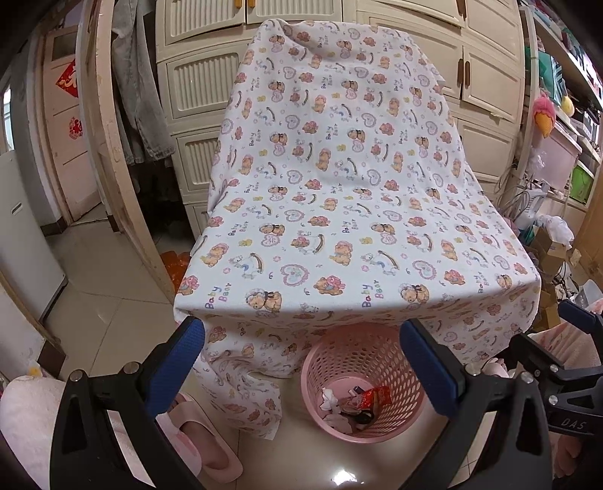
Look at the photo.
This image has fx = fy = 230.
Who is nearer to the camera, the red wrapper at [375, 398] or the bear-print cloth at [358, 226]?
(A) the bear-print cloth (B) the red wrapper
A
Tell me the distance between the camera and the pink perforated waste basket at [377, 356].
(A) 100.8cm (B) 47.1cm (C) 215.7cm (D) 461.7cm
B
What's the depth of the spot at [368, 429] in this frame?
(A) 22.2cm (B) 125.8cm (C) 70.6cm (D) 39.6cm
D
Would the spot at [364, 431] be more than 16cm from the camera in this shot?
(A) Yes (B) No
A
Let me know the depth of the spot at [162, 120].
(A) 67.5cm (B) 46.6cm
B
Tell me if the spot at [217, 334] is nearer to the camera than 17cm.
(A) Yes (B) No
B
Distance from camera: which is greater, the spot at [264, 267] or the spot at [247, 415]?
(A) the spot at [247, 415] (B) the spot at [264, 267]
A
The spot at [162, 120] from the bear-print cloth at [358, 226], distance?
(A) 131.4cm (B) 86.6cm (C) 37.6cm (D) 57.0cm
D
